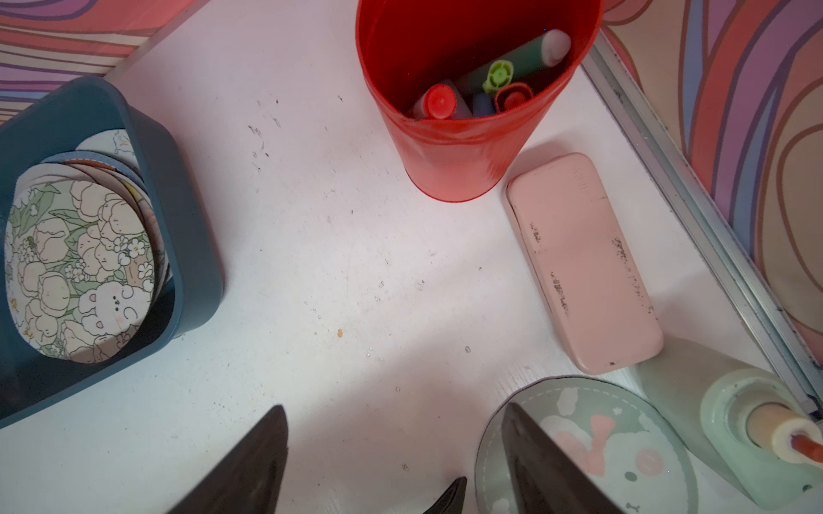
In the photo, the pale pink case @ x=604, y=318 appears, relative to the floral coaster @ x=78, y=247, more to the right.
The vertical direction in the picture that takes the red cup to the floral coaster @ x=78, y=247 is down.
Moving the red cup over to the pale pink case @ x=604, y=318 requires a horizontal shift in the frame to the right.
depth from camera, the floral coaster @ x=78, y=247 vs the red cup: farther
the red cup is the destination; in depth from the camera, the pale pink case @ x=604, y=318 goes closer
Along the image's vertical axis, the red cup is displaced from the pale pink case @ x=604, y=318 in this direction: up.
